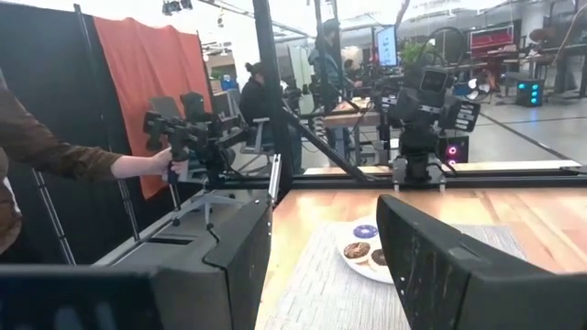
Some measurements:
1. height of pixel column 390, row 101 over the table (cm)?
around 24.0 centimeters
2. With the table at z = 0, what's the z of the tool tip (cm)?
around 28.6 centimeters
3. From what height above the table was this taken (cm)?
around 34.0 centimeters
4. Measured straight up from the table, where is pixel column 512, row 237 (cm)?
around 0.0 centimeters
